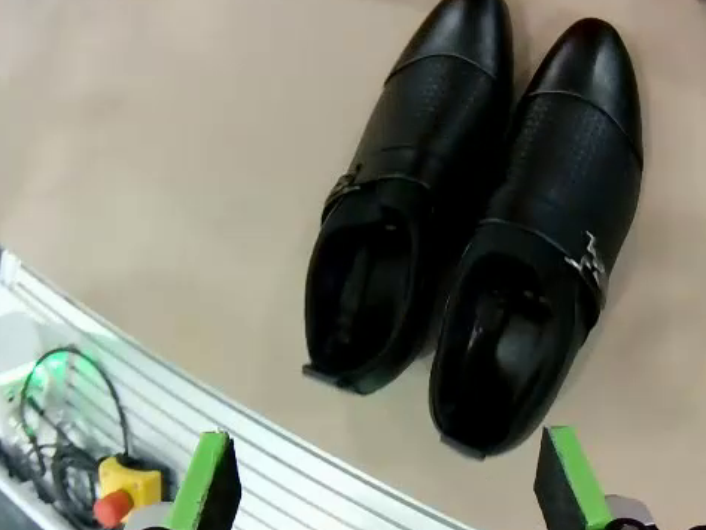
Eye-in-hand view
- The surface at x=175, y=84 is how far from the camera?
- 449 mm
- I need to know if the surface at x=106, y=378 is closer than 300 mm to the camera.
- no
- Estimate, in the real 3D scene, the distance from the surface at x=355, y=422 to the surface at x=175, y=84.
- 328 mm
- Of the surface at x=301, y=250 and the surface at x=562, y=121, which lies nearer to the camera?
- the surface at x=562, y=121
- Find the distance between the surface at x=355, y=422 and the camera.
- 382 mm
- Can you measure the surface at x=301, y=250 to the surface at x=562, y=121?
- 208 mm
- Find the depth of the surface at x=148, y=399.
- 644 mm
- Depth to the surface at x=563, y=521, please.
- 104 mm
